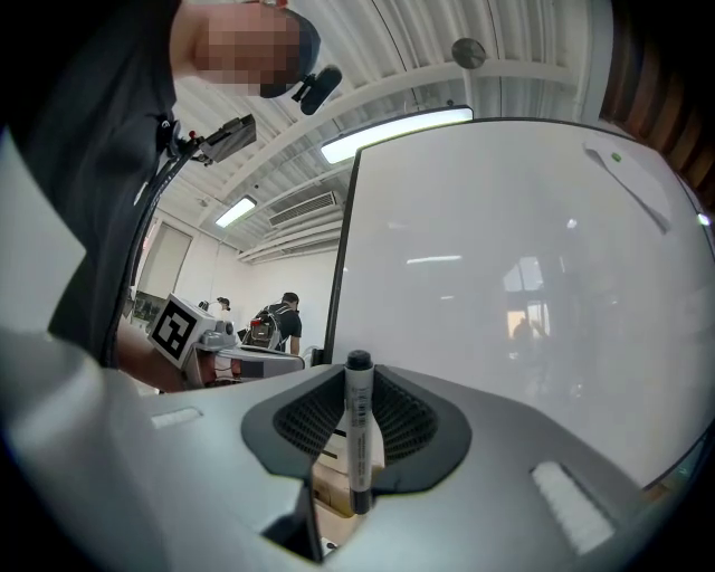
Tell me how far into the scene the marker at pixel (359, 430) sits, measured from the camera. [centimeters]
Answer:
Maybe 9.4 centimetres.
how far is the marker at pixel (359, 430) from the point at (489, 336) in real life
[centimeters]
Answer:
Around 20.6 centimetres.
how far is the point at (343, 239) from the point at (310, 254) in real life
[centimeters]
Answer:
I'd say 283.3 centimetres.
